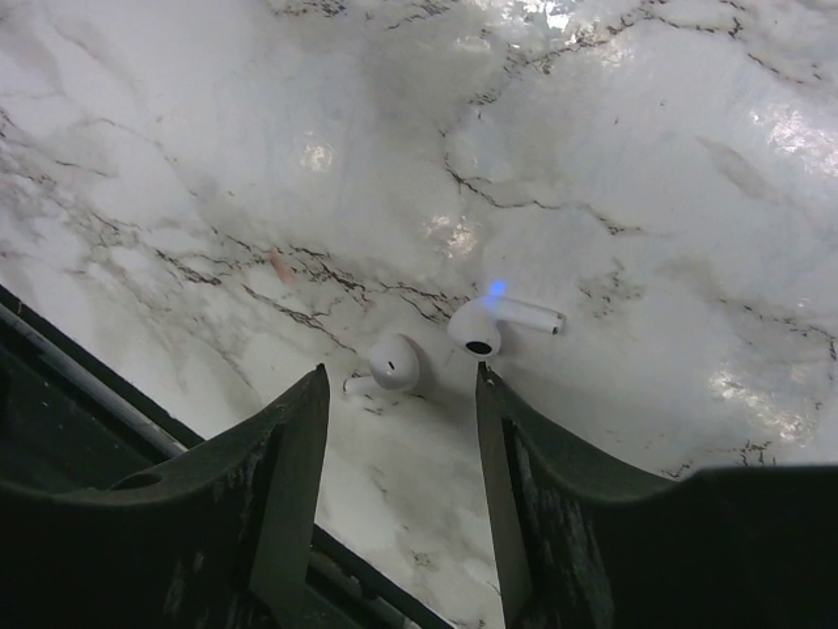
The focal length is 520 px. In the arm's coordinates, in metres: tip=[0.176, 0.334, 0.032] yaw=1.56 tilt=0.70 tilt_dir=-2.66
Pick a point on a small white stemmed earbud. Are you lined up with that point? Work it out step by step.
Small white stemmed earbud: at (394, 361)
Going straight down, the gripper lands at: (420, 367)
Offset right in the picture ≈ -0.008 m
Offset up in the picture ≈ 0.003 m
Picture right, in the arm's axes = (cos(yaw), sin(yaw)) = (cos(1.56), sin(1.56)) = (0.011, 1.000)
Picture up, in the arm's axes = (-sin(yaw), cos(yaw)) = (-1.000, 0.011)
Move = offset right · picture right + offset up · picture up = -0.008 · (0.011, 1.000) + 0.003 · (-1.000, 0.011) = (-0.003, -0.008) m
Goal = tip + move = (0.176, 0.334) + (-0.003, -0.008) = (0.173, 0.326) m
Distance to move = √((-0.003)² + (-0.008)²) = 0.009 m
Lined up (within 0.02 m)? 0.009 < 0.02, so yes
